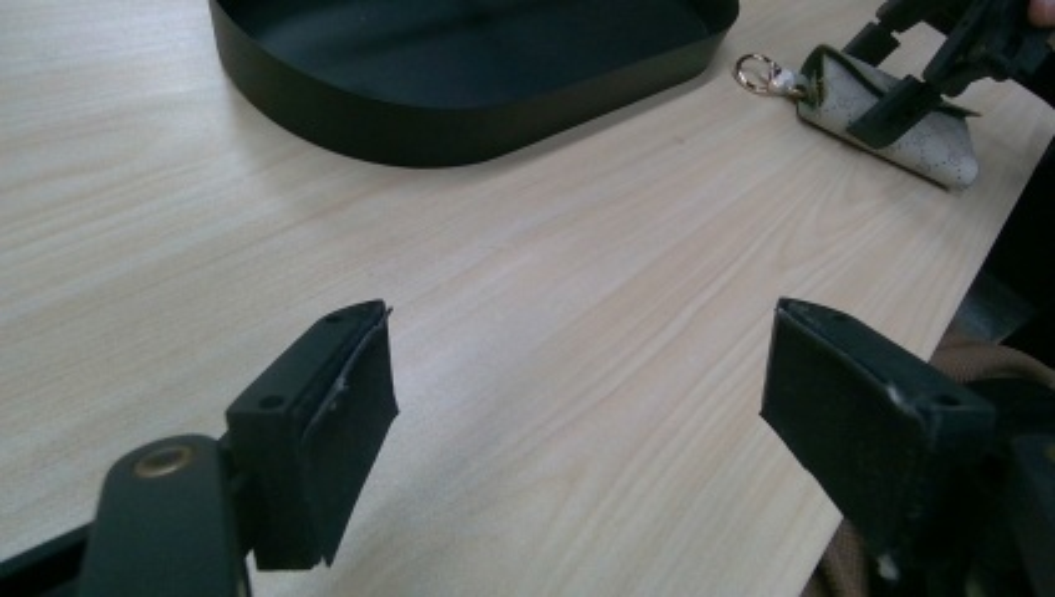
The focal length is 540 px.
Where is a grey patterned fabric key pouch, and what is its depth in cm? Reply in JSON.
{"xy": [839, 85], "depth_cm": 30.8}
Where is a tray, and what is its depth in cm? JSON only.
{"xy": [424, 83], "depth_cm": 24.0}
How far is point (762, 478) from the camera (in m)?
0.178
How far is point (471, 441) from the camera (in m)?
0.159
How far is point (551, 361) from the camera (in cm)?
18.1
